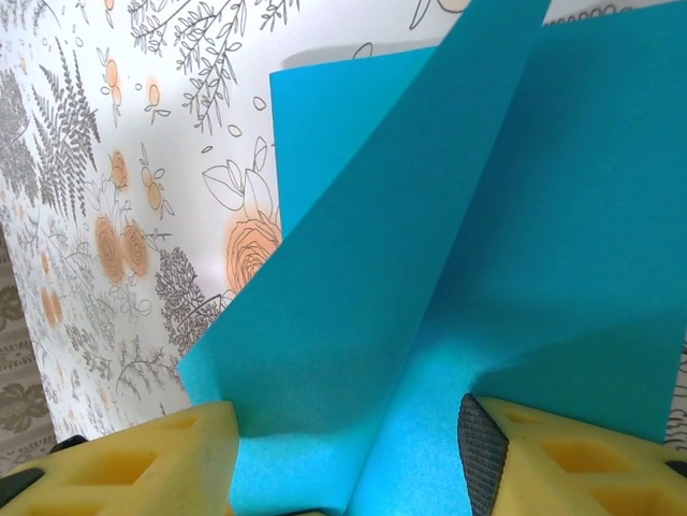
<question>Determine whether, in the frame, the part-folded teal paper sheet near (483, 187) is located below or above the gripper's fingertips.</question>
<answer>above</answer>
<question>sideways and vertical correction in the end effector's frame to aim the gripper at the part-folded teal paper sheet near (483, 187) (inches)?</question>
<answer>right: 1.0, then up: 2.0</answer>
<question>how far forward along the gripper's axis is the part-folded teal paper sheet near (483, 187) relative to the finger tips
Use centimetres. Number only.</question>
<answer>0.9</answer>
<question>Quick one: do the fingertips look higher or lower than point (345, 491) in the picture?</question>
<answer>higher</answer>
